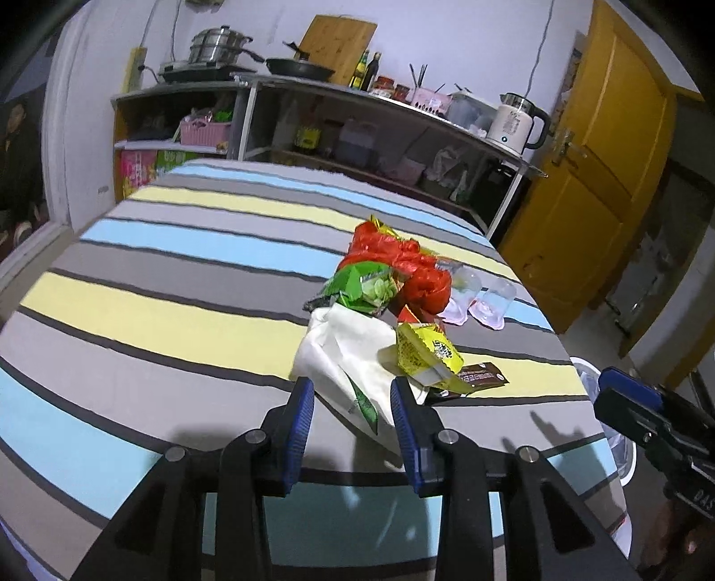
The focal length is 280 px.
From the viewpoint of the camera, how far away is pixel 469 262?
0.357m

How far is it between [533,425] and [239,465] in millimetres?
214

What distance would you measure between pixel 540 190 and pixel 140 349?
4.166ft

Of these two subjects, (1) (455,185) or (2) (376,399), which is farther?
(1) (455,185)

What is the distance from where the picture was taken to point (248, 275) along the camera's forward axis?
0.207 meters

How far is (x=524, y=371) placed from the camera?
0.724 feet

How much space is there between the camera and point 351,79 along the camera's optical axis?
89.3 cm

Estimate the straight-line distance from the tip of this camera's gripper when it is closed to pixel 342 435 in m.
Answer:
0.033

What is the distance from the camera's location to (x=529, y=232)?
0.994m

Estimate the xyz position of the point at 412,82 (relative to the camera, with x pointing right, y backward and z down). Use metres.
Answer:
(0.266, -0.910, -1.057)

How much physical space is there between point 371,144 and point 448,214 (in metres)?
0.779

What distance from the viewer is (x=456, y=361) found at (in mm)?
145

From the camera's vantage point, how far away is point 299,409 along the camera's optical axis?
9.8 centimetres

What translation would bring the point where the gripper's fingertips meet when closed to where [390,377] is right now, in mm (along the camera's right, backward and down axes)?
(19, -13, 0)

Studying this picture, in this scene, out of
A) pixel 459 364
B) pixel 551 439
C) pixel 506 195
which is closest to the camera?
pixel 459 364

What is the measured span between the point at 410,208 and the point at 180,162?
1.041 m

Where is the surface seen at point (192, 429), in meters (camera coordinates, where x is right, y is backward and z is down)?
(-0.081, -0.111, 0.059)

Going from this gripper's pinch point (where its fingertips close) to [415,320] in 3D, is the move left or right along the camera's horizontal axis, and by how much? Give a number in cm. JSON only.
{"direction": "right", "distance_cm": 3.8}

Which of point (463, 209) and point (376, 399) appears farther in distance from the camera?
point (463, 209)

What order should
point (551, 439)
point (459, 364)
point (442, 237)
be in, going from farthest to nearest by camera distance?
point (442, 237)
point (551, 439)
point (459, 364)

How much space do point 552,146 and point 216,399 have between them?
129.7 centimetres

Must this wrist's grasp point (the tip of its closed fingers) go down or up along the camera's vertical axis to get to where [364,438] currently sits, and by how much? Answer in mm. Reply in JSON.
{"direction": "down", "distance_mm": 34}

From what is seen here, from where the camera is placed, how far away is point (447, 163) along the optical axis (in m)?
1.029

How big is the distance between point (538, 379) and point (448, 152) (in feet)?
3.376

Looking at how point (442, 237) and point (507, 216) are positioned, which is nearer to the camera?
point (442, 237)

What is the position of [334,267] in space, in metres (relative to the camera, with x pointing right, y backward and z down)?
(-0.018, -0.248, -0.040)

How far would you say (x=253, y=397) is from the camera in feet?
0.450
